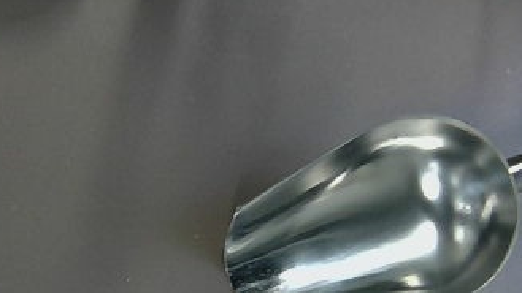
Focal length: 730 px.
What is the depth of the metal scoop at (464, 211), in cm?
36.9
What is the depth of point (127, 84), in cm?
40.5
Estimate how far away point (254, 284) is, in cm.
38.3
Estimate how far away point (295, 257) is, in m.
0.378
